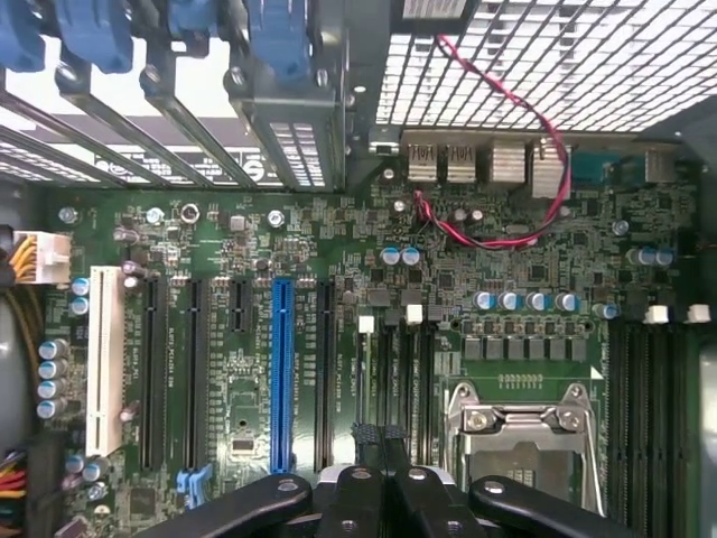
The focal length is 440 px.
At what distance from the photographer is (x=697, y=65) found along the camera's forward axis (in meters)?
0.125

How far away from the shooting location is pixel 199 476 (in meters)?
0.199

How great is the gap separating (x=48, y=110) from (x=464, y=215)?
0.161m

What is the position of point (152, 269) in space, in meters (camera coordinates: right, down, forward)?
(-0.099, -0.002, 0.212)

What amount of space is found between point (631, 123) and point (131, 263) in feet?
0.725

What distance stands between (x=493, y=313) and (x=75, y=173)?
0.653 feet

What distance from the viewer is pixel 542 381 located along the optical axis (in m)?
0.216

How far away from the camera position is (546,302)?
0.689ft

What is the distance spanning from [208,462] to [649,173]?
0.244 meters

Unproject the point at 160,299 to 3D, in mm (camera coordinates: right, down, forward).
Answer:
(-93, 12, 208)

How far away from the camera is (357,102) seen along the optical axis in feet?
0.509

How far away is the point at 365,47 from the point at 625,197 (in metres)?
0.171

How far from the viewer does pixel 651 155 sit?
0.196 metres

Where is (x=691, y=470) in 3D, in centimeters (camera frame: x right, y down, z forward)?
(16.6, 9.7, 21.6)

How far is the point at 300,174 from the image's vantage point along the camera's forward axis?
18.1 centimetres

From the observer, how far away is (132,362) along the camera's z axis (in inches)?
8.25

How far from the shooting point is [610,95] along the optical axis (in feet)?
0.483

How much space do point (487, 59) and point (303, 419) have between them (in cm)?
17.0
